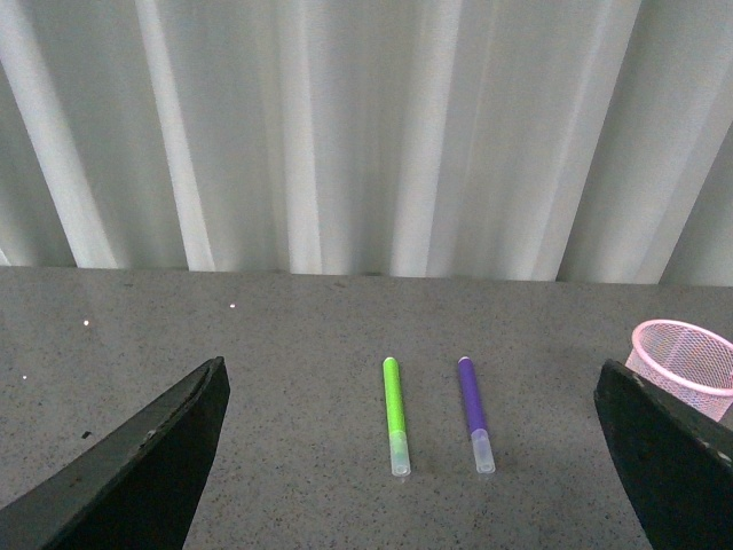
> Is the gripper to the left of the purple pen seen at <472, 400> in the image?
Yes.
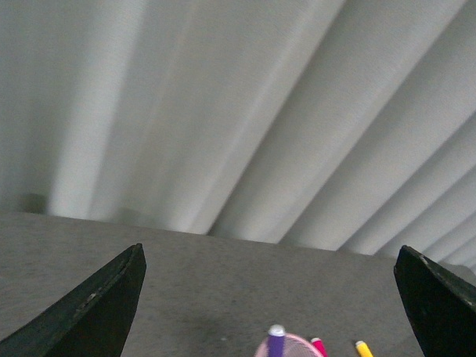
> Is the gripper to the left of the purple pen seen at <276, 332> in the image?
Yes.
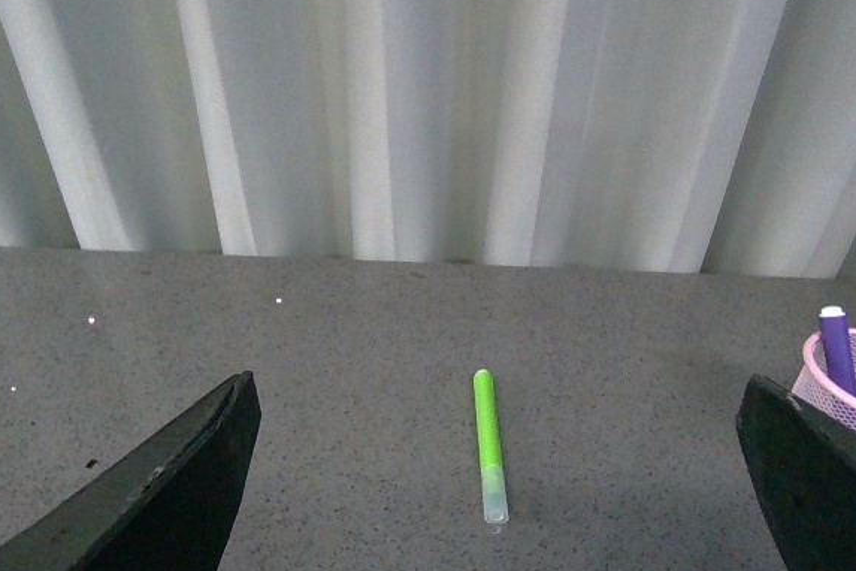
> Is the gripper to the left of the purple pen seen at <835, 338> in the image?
Yes.
